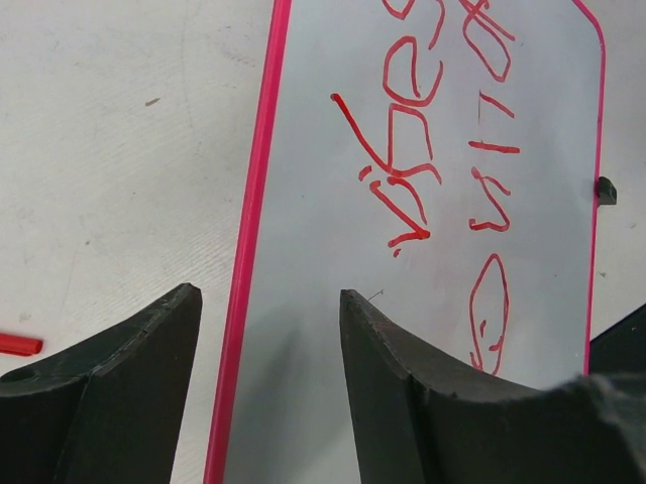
(1) From the camera's viewpoint, is the spot at pixel (30, 143) closer in than the spot at pixel (265, 329)?
1. Yes
2. No
Solution: 2
(2) Which of the spot at pixel (543, 107) and the spot at pixel (380, 437) is at the greater distance from the camera?
1. the spot at pixel (380, 437)
2. the spot at pixel (543, 107)
Solution: 2
(3) Compared with the spot at pixel (358, 152), is the spot at pixel (456, 262) closer to the camera?
1. Yes
2. No
Solution: 2
(4) Need depth of the spot at pixel (62, 194) from the camera.
1. 68.0 centimeters
2. 144.6 centimeters
3. 307.6 centimeters
4. 31.9 centimeters
Solution: 4
(5) How far off is the spot at pixel (30, 143) from the spot at pixel (380, 437)?
1. 8.3 centimeters
2. 35.6 centimeters
3. 17.2 centimeters
Solution: 2
